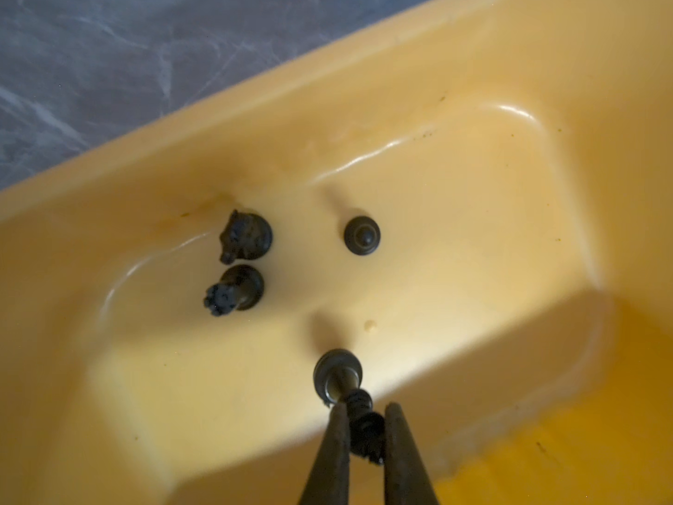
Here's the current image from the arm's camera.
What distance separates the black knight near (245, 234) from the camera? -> ~0.113 m
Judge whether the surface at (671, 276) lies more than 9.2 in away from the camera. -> no
